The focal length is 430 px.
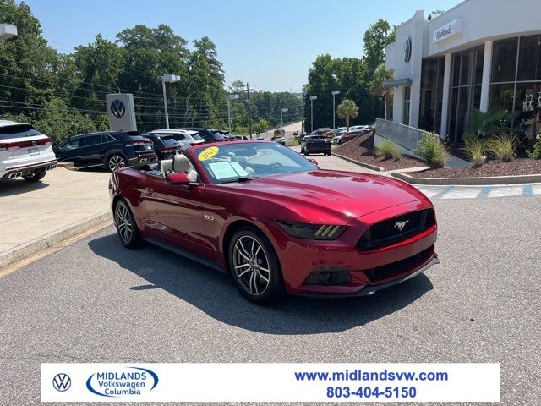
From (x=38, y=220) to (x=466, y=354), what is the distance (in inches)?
301

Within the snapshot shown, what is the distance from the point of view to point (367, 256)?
11.6 feet

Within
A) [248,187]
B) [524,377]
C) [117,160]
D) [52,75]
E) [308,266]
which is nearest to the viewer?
[524,377]

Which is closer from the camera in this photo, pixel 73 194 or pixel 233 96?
pixel 73 194

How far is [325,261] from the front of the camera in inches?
139

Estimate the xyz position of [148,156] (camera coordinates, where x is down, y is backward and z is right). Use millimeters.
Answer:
(-1730, -16109, -4587)

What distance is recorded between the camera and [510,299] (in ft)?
12.9

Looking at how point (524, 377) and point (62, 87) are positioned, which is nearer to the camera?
point (524, 377)

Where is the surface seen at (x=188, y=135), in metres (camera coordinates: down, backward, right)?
(-3.18, -20.30, -3.90)

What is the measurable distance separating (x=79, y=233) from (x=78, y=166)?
10.1 m

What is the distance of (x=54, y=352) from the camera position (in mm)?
3443

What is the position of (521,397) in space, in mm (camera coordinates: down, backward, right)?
(1173, -2594, 1520)

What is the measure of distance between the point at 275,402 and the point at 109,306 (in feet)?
7.48

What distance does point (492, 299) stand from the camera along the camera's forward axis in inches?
155

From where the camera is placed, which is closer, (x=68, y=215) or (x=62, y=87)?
(x=68, y=215)

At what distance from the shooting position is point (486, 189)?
33.5 feet

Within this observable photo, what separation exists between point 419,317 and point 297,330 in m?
1.05

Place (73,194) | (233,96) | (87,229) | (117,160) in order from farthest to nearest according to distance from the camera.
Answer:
(233,96)
(117,160)
(73,194)
(87,229)

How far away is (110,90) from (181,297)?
79736 millimetres

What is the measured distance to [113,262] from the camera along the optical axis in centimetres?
570

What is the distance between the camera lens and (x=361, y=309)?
3.88m

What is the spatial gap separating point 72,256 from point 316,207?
4091 millimetres

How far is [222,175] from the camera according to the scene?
475cm
